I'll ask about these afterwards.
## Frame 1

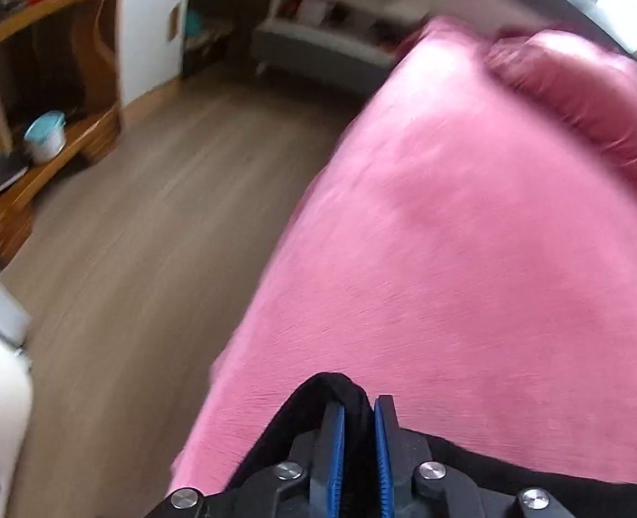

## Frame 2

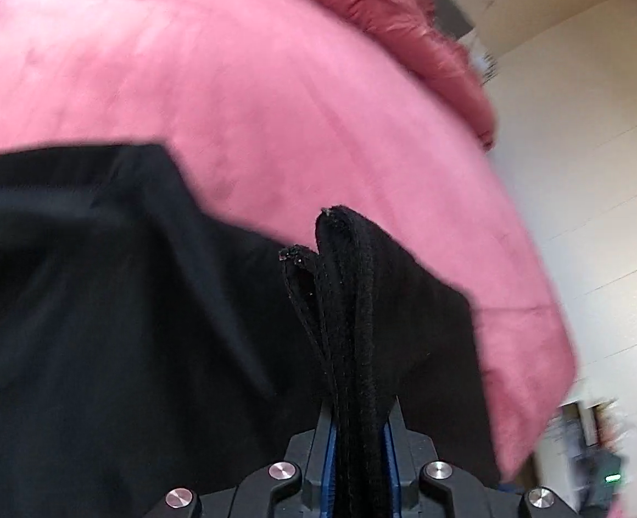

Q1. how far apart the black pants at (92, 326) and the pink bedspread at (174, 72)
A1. Around 26.3 centimetres.

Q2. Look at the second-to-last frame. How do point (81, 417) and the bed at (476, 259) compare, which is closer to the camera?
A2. The bed at (476, 259).

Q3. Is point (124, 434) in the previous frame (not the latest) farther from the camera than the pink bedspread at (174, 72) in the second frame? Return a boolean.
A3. True

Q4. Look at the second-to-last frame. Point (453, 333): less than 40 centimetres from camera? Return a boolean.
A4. True

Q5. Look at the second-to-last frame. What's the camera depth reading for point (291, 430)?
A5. Around 12.7 centimetres.

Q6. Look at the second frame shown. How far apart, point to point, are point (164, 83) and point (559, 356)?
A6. Around 109.9 centimetres.

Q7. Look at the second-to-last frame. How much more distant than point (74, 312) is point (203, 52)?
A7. Around 58.6 centimetres.

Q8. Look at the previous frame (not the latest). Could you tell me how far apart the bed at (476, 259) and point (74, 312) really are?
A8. Around 72.2 centimetres.

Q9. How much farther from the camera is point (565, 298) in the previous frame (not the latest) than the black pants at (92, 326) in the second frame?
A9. 8.7 centimetres.

